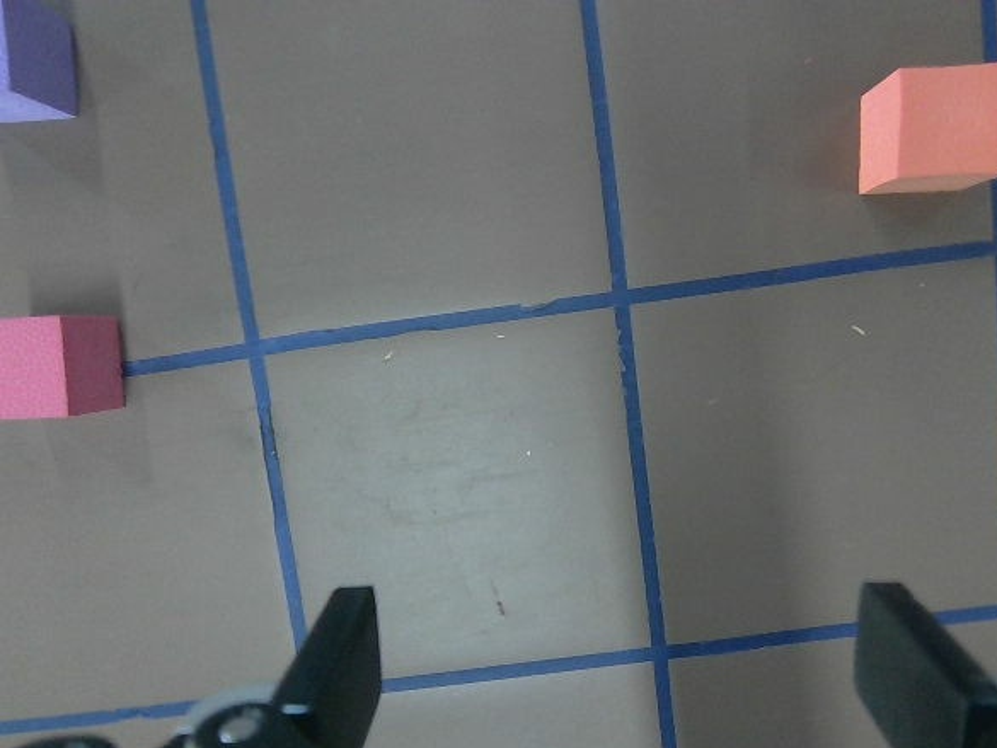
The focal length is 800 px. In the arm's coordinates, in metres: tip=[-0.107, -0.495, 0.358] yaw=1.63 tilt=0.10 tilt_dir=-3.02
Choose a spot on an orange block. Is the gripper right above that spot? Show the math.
Orange block: pixel (933, 123)
Going straight down, the gripper lands at: (594, 408)
Offset right in the picture ≈ 0.185 m
Offset up in the picture ≈ 0.158 m
Picture right, in the arm's axes = (cos(yaw), sin(yaw)) = (cos(1.63), sin(1.63)) = (-0.059, 0.998)
Picture up, in the arm's axes = (-sin(yaw), cos(yaw)) = (-0.998, -0.059)
Move = offset right · picture right + offset up · picture up = 0.185 · (-0.059, 0.998) + 0.158 · (-0.998, -0.059) = (-0.169, 0.175) m
New position = tip + move = (-0.107, -0.495) + (-0.169, 0.175) = (-0.276, -0.320) m
Distance to move = √((-0.169)² + 0.175²) = 0.243 m
Lined up (within 0.02 m)? 0.243 ≥ 0.02, so no
